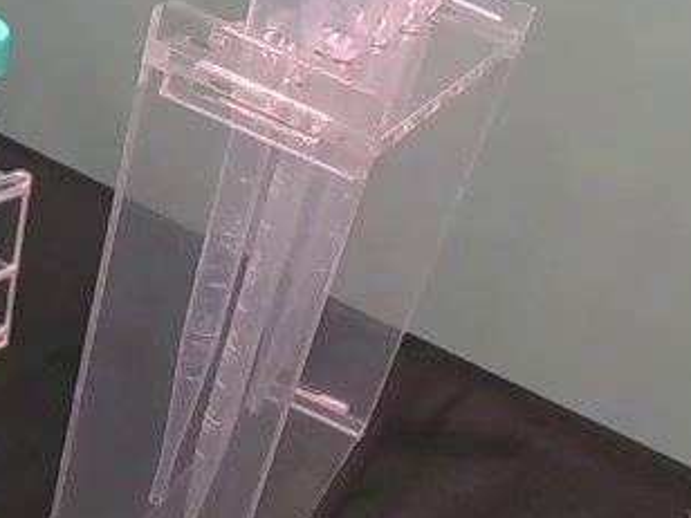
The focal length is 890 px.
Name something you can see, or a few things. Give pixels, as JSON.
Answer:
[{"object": "tall clear acrylic stand", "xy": [261, 373]}]

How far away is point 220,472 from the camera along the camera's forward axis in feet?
0.674

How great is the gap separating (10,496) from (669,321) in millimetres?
613

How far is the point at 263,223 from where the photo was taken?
0.174 m

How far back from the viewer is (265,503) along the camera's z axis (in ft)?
1.087

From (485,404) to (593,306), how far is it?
413 mm

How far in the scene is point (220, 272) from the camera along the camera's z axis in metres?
0.181

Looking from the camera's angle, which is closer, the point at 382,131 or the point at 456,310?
the point at 382,131

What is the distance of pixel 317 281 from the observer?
17.7 centimetres

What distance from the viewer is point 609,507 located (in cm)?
37.2

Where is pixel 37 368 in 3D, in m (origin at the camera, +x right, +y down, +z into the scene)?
(-0.115, 0.042, 0.354)

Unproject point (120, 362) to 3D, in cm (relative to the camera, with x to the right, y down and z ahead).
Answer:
(-4.7, 2.2, 19.5)

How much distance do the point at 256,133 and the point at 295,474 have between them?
21.2cm

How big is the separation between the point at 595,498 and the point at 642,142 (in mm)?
414

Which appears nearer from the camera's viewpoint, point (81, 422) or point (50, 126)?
point (81, 422)

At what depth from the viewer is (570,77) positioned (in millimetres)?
713

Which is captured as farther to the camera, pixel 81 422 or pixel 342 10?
pixel 81 422

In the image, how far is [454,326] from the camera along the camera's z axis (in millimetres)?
864
